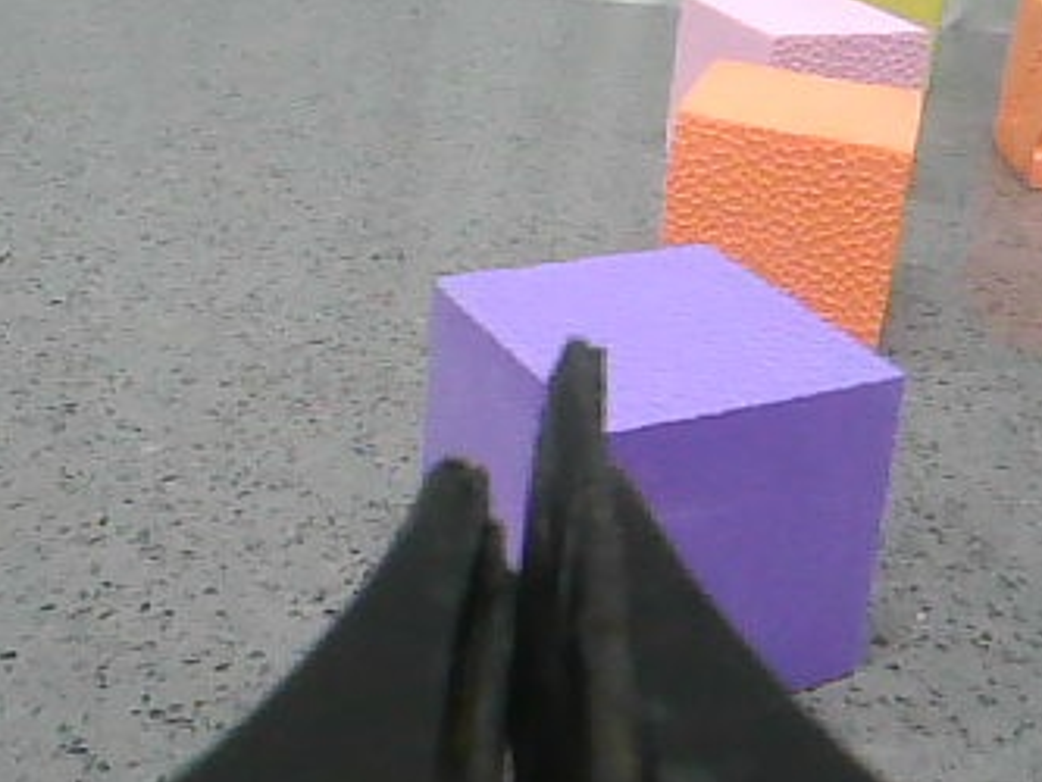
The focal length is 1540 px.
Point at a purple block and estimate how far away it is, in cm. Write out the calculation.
Position in the image: (752, 426)
Edges: (436, 295), (881, 537)
Apparent span = sqrt((881 - 436)**2 + (537 - 295)**2) = 507 px
Actual span ~ 8.7 cm
Distance = focal length * actual span / apparent span = 1540 * 8.7 / 507 = 26.4 cm
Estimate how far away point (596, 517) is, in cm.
9.8
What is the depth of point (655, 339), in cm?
25.9
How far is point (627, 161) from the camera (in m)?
0.537
